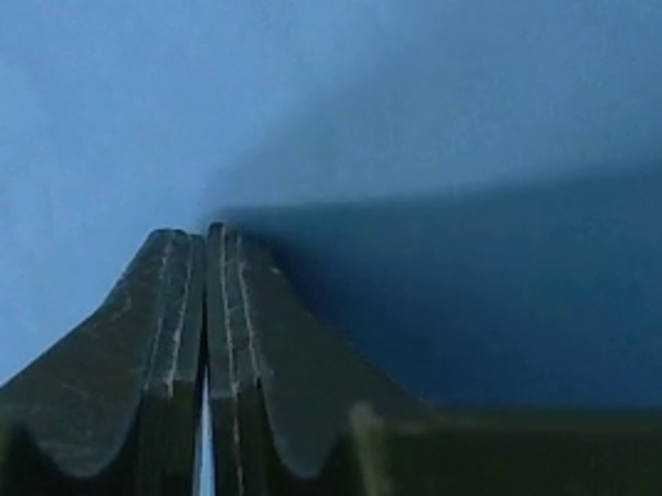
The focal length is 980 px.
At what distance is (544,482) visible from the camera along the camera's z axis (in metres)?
0.03

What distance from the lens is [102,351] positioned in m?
0.09

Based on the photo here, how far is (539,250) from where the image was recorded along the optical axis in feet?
0.41

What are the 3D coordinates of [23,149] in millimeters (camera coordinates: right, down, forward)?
(-57, -18, 175)

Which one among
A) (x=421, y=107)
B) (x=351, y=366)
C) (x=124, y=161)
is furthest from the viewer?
(x=124, y=161)

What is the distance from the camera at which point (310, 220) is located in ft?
0.47

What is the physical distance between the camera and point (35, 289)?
0.590ft

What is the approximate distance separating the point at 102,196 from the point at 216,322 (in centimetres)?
6.1

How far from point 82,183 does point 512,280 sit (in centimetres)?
7.9

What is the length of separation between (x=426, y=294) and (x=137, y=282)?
41 mm

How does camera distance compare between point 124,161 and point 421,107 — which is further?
point 124,161

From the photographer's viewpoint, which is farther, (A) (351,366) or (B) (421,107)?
(B) (421,107)

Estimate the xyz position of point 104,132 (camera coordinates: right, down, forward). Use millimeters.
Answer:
(-39, -20, 162)

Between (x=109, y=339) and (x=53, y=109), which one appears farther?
(x=53, y=109)

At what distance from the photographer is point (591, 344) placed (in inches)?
4.88

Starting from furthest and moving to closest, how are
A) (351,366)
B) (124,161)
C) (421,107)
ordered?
(124,161) → (421,107) → (351,366)

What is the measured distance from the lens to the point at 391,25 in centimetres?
12.9

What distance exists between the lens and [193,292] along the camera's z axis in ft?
0.40

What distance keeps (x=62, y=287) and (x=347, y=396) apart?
0.10m

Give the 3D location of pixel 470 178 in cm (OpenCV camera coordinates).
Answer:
(1.8, -0.9, 12.8)

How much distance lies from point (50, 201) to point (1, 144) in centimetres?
1.7

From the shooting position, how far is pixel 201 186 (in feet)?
0.50

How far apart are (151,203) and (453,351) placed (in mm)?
56
